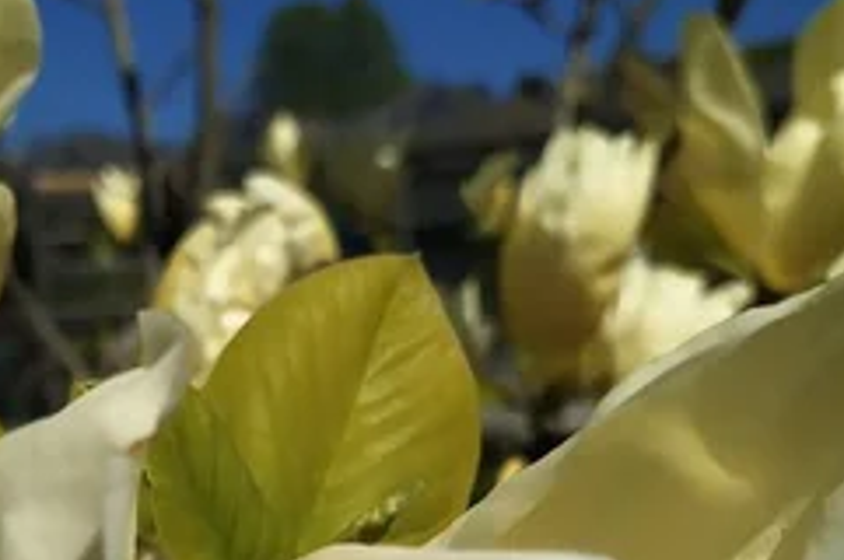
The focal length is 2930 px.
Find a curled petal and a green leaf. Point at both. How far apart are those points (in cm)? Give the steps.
Curled petal: at (740, 481), depth ≈ 30.3 cm
Green leaf: at (320, 428), depth ≈ 32.6 cm
Offset in the image plane ≈ 4.3 cm
Depth offset = 32.6 − 30.3 = 2.3 cm
Total distance = √(offset in the image plane² + depth offset²) = √(4.3² + 2.3²) = 4.9 cm
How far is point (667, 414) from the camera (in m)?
0.300
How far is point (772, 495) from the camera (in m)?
0.302
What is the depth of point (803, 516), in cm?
30.0
